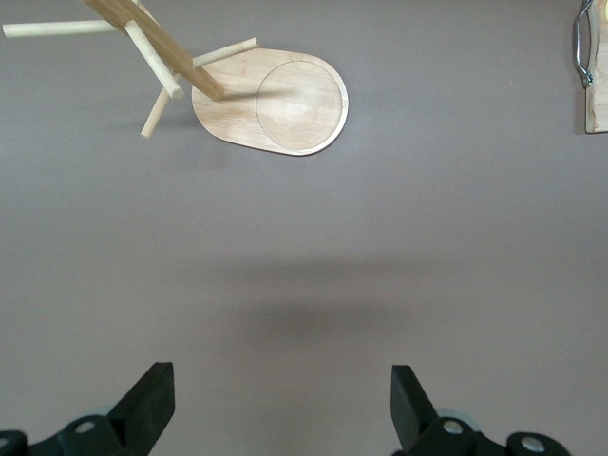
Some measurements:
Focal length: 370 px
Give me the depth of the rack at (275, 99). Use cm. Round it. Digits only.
51
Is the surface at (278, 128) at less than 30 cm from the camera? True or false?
False.
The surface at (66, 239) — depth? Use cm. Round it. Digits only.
56
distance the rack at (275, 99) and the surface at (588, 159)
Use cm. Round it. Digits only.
44
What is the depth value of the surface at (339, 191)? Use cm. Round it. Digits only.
53
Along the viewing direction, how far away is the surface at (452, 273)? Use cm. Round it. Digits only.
54
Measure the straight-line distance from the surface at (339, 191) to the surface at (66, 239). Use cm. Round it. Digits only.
42
